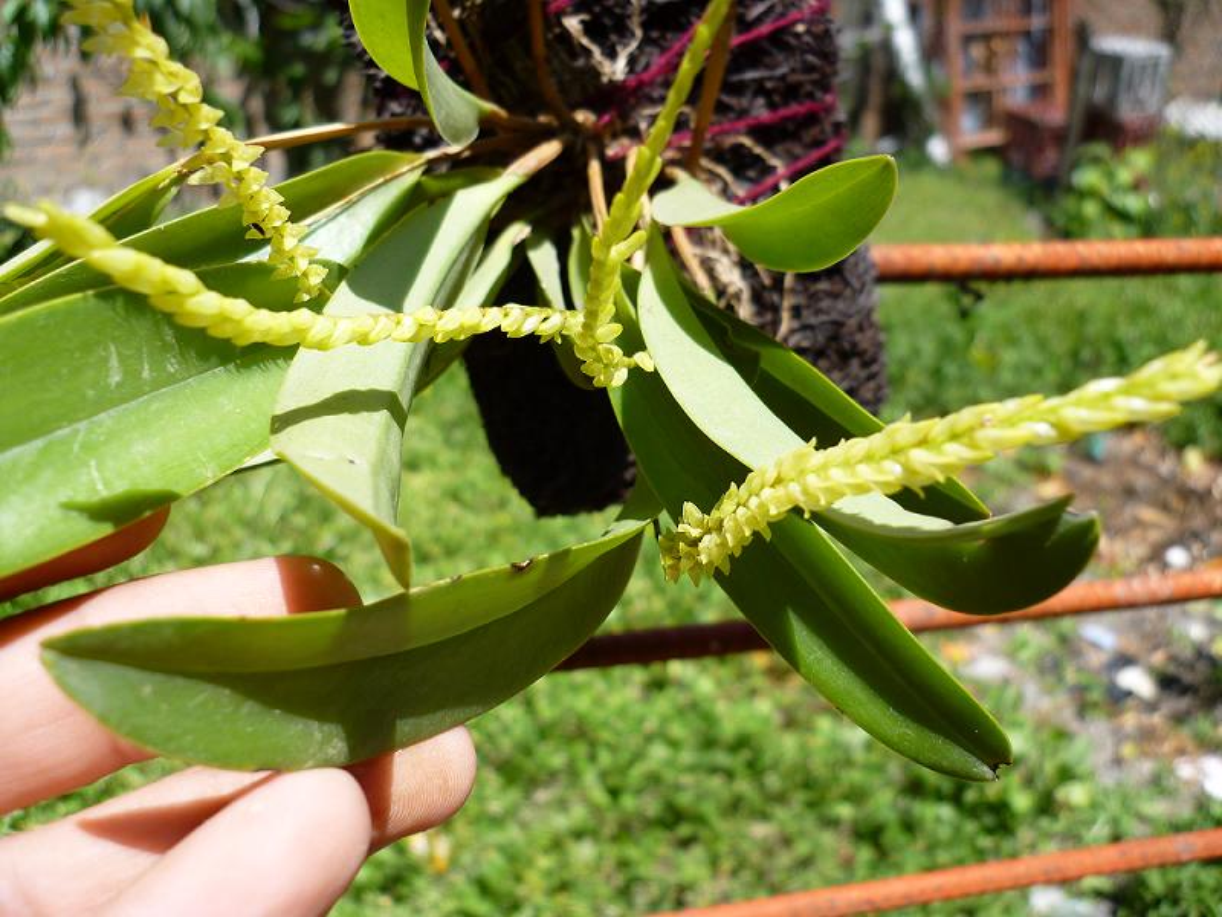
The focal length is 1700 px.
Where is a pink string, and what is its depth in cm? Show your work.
Location: (759, 119)
Edges: (671, 141), (834, 101)
Size in pixels = sqrt((834 - 671)^2 + (141 - 101)^2) = 168 px
Actual size ≈ 2.7 cm
Distance from the camera = focal length * actual size / size in pixels = 1700 * 2.7 / 168 = 27.3 cm
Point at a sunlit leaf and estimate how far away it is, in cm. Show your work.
Location: (345, 680)
Edges: (98, 717), (611, 607)
Size in pixels = sqrt((611 - 98)^2 + (717 - 607)^2) = 525 px
Actual size ≈ 6.2 cm
Distance from the camera = focal length * actual size / size in pixels = 1700 * 6.2 / 525 = 20.1 cm
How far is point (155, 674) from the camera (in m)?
0.187
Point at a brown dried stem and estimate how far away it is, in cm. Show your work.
Location: (596, 185)
Edges: (590, 142), (601, 230)
Size in pixels = sqrt((601 - 590)^2 + (230 - 142)^2) = 89 px
Actual size ≈ 1.3 cm
Distance from the camera = focal length * actual size / size in pixels = 1700 * 1.3 / 89 = 24.8 cm
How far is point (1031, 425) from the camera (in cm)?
17.4
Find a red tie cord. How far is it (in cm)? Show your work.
Location: (793, 168)
Edges: (737, 200), (843, 139)
Size in pixels = sqrt((843 - 737)^2 + (200 - 139)^2) = 122 px
Actual size ≈ 2.0 cm
Distance from the camera = focal length * actual size / size in pixels = 1700 * 2.0 / 122 = 27.9 cm
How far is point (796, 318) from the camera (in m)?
0.277
